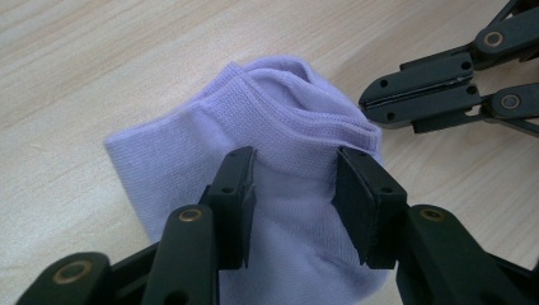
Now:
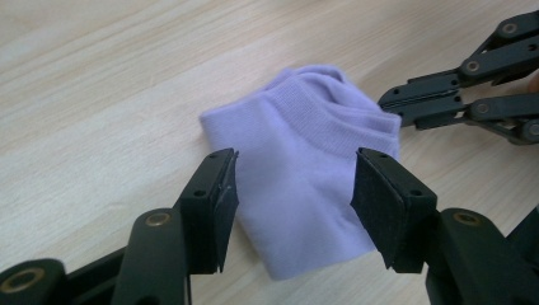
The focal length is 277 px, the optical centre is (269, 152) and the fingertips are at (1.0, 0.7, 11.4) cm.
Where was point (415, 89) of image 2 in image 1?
[410, 78]
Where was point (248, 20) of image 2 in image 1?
[180, 3]
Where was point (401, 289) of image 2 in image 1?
out of view
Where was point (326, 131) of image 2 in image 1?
[286, 149]
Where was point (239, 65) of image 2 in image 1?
[171, 64]
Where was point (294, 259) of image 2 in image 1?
out of view
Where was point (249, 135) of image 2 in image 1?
[181, 165]
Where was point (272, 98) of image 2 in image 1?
[210, 110]
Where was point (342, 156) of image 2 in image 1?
[311, 179]
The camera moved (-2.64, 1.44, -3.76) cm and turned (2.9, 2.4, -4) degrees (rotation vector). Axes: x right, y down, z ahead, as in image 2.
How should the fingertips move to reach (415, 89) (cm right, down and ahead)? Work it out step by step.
In image 1: (410, 78)
Lens distortion: small
With the camera's turn undone = (410, 78) rotated by (-2.9, -2.4, 4) degrees = (398, 103)
Shift in x = 398 - 415 = -17 px
Pixels from centre = 398 - 269 = 129 px
Depth = (focal length × move right - pixels from centre × move ahead) / shift = (277 × (-2.64) - 129 × (-3.76)) / (-17) = (-731.28 - (-485.04)) / (-17) = -246.24 / (-17) = 14.5 cm
Right of the camera = (x - centre x) × depth / focal length = (415 - 269) × 14.5 / 277 = 7.6 cm
Down from the camera = (y - centre y) × depth / focal length = (89 - 152) × 14.5 / 277 = -3.3 cm
From the fingertips = (right, down, depth) - fingertips = (7.6, -3.3, 14.5) - (1.0, 0.7, 11.4) = (6.6, -4.0, 3.1) cm
Is that point where the fingertips would close? no
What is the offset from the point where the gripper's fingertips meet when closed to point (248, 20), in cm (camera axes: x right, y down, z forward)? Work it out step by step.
In image 1: (180, 3)
Lens distortion: small
With the camera's turn undone = (180, 3) rotated by (-2.9, -2.4, 4) degrees = (180, 13)
Shift in x = 180 - 248 = -68 px
Pixels from centre = 180 - 269 = -89 px
Depth = (focal length × move right - pixels from centre × move ahead) / shift = (277 × (-2.64) - (-89) × (-3.76)) / (-68) = (-731.28 - 334.64) / (-68) = -1065.92 / (-68) = 15.7 cm
Right of the camera = (x - centre x) × depth / focal length = (248 - 269) × 15.7 / 277 = -1.2 cm
Down from the camera = (y - centre y) × depth / focal length = (20 - 152) × 15.7 / 277 = -7.5 cm
From the fingertips = (right, down, depth) - fingertips = (-1.2, -7.5, 15.7) - (1.0, 0.7, 11.4) = (-2.2, -8.2, 4.3) cm
Is that point where the fingertips would close? no
